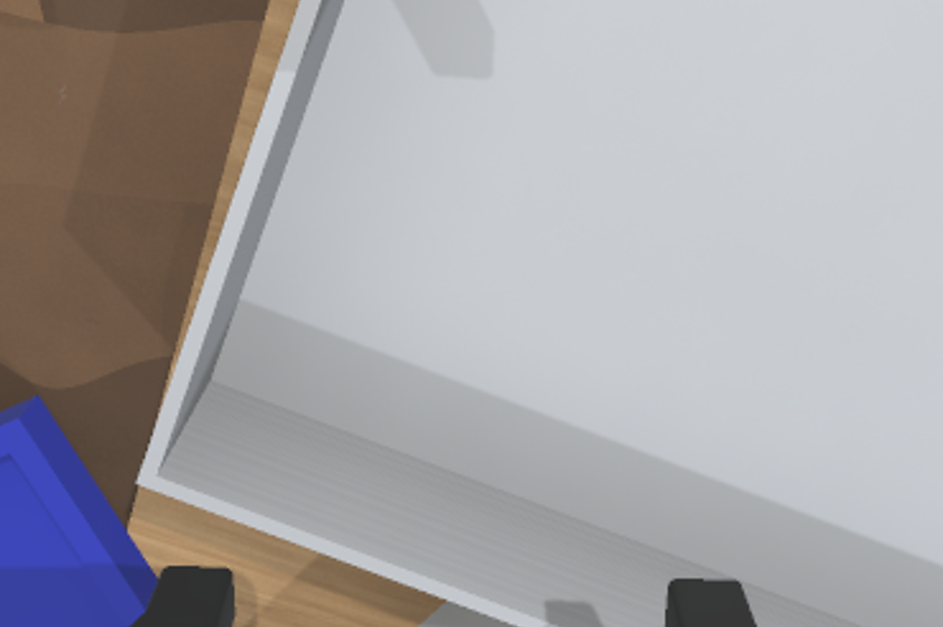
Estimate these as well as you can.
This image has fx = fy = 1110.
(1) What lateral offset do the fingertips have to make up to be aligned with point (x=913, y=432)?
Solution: Right 9.3 cm
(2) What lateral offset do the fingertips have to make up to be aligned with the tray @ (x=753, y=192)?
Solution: Right 5.7 cm
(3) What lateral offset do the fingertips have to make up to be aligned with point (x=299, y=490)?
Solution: Left 2.9 cm
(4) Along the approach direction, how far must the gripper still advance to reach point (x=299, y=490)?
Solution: 5.0 cm
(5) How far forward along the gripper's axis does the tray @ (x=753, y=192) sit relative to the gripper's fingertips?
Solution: 7.1 cm
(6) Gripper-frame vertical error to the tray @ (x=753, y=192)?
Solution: Up 3.8 cm
